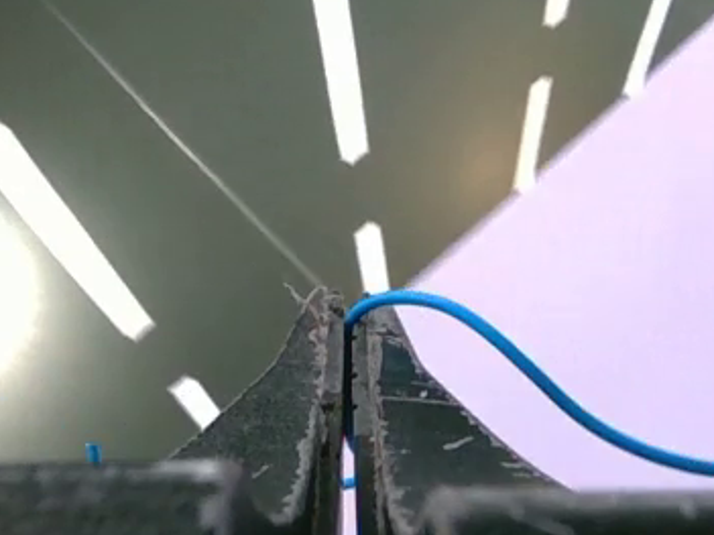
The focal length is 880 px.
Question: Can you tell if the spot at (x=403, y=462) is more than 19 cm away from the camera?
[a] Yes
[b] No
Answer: b

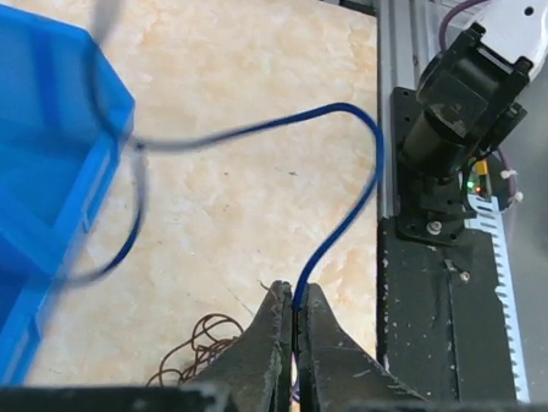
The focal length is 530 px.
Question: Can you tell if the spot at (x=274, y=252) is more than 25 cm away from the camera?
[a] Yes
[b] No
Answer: a

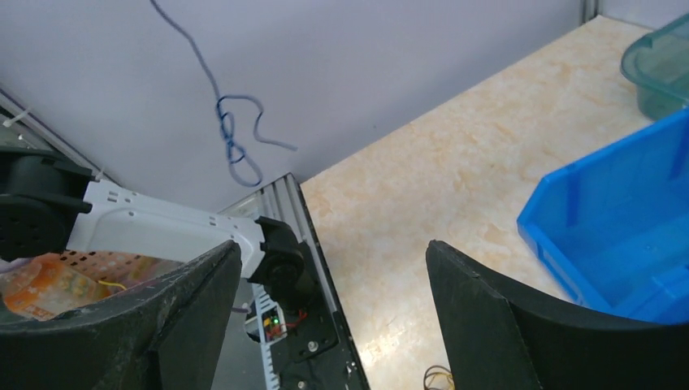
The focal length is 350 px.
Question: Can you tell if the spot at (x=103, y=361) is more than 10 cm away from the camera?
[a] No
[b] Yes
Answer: a

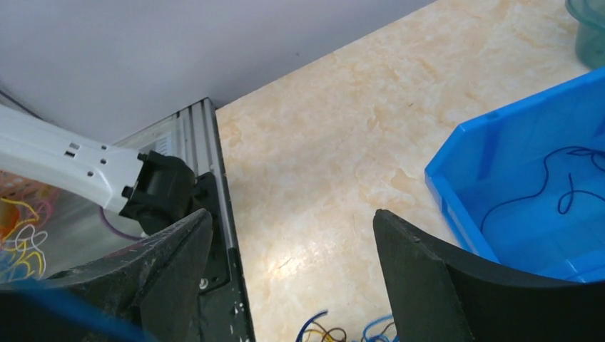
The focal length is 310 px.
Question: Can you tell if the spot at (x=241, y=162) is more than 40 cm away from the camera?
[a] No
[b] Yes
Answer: b

